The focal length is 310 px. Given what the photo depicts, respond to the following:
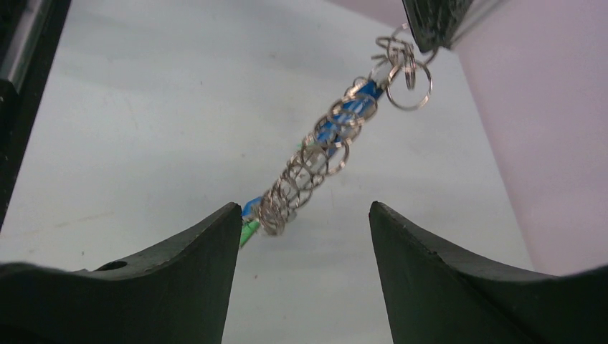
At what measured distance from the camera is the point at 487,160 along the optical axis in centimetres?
59.1

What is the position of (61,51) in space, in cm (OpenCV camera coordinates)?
(-25.2, -12.5, 31.3)

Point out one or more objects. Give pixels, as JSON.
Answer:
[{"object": "keyring", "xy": [309, 173]}]

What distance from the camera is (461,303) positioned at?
0.206 feet

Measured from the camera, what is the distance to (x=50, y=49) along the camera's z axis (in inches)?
12.21

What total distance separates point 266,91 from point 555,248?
0.533 metres

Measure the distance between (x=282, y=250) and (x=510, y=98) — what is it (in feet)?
1.823

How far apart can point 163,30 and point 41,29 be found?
119mm

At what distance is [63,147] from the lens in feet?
0.920

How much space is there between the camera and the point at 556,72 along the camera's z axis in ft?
1.763

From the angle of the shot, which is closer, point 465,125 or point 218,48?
point 218,48

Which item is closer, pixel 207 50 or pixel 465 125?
pixel 207 50

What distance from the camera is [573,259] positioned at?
0.487m

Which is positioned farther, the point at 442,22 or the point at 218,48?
the point at 218,48

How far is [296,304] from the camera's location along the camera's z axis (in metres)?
0.320

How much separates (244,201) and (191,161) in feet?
0.233

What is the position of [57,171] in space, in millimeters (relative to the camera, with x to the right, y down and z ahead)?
(-221, -1, 271)

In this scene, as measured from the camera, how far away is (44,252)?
246 millimetres
